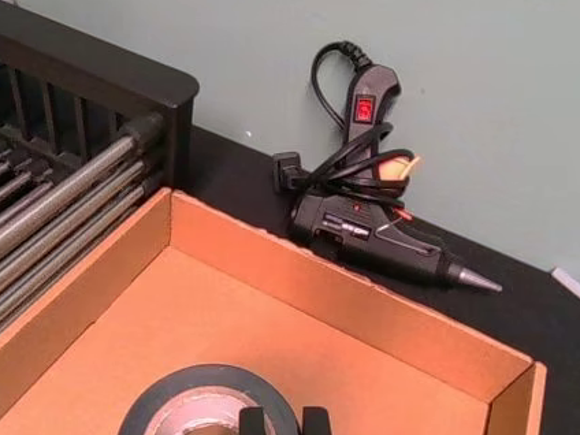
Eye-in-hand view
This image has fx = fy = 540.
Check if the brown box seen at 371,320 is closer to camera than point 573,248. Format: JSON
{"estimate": true}
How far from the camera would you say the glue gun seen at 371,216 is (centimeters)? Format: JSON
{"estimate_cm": 30.5}
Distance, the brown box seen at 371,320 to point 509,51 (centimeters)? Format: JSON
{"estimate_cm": 15.2}
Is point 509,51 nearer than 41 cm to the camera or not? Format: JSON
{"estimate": true}
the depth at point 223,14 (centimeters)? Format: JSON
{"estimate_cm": 34.0}
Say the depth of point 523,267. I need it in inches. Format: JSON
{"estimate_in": 13.4}
